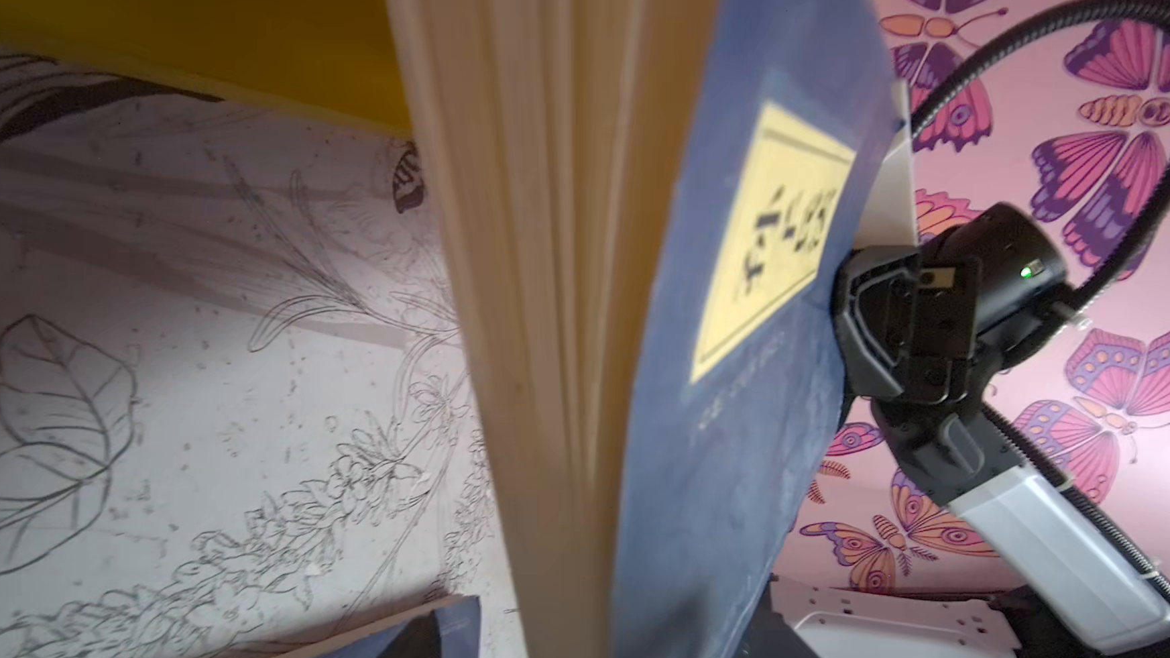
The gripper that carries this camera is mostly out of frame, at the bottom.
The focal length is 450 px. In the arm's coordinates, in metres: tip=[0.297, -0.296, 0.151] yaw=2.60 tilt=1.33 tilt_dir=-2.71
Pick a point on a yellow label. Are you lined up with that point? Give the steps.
Yellow label: at (799, 161)
Where the gripper would land if lowered vertically: (181, 648)
Error right in the image ≈ -0.038 m, ignoring height (the point only appears right of the landing spot because of the viewpoint)
Error up in the image ≈ 0.068 m
Image right, in the arm's axes = (cos(yaw), sin(yaw)) = (cos(2.60), sin(2.60)) = (-0.857, 0.516)
Image up, in the arm's axes = (-sin(yaw), cos(yaw)) = (-0.516, -0.857)
Move = error right × image right + error up × image up = -0.038 × (-0.857, 0.516) + 0.068 × (-0.516, -0.857) = (-0.003, -0.078) m
Target = tip + move = (0.297, -0.296) + (-0.003, -0.078) = (0.294, -0.374) m
Length of the move = √((-0.003)² + (-0.078)²) = 0.078 m
Lined up (within 0.02 m)? 0.078 ≥ 0.02, so no
